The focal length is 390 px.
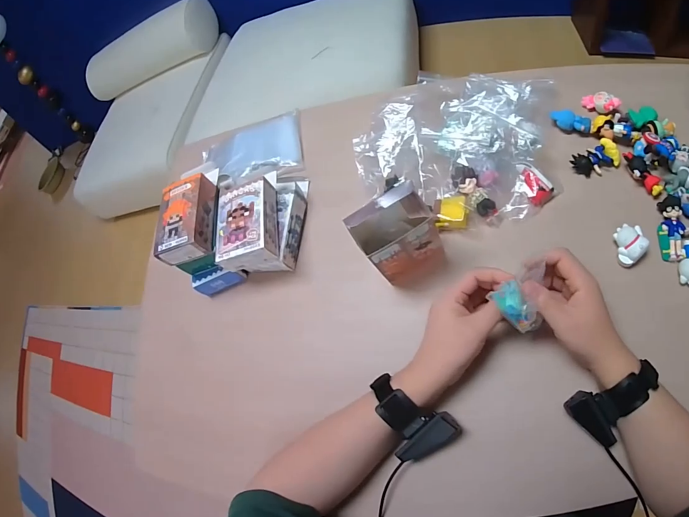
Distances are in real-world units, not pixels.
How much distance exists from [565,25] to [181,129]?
198.7 centimetres

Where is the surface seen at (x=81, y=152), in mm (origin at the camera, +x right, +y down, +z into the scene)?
(-2554, -928, 2934)

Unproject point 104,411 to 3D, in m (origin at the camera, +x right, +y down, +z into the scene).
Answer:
(-1.296, 0.793, 1.619)

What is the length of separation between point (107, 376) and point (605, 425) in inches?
82.45

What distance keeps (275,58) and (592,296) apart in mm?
1524

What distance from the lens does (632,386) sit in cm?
28.3

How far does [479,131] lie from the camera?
0.462 meters

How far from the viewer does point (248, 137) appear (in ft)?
2.210

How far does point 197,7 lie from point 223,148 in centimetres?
151.6

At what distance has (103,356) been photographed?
1711mm

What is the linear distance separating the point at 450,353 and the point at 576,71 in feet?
1.785

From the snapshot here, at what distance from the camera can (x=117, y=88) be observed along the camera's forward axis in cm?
188.6

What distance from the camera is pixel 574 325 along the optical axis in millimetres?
312

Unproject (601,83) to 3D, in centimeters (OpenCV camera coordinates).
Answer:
(42.8, -30.1, 49.7)

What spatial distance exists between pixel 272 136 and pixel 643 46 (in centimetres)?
189.2

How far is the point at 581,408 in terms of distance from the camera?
1.042 ft

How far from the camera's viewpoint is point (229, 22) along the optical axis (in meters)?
1.892

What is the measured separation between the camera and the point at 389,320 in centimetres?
47.0
